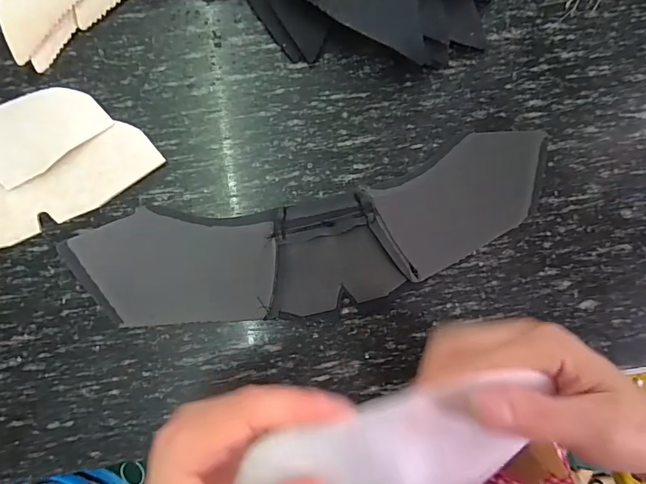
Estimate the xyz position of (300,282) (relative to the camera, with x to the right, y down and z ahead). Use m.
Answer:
(-0.015, 0.027, 0.282)

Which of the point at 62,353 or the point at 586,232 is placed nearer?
the point at 62,353

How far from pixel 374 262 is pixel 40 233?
0.226 meters

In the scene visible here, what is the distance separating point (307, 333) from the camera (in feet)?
0.931

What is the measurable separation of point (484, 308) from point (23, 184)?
0.323 metres

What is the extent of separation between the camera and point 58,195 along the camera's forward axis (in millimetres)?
279

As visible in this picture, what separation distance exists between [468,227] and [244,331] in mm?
170

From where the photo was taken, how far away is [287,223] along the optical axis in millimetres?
284

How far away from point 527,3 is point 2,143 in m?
0.387

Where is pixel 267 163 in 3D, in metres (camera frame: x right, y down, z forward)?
(-0.039, -0.056, 0.294)

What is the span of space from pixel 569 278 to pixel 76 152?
35.2cm

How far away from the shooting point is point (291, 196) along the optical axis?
0.960 feet

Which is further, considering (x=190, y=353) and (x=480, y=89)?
(x=480, y=89)

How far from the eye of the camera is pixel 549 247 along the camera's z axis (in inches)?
11.81

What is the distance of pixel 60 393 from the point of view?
0.270m

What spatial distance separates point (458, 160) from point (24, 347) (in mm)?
320

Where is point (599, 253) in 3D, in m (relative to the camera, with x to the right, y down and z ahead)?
(0.196, 0.009, 0.302)

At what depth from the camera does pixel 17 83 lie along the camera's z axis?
0.288 m

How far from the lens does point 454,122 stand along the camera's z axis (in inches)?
11.98

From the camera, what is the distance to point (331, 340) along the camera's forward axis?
0.285m
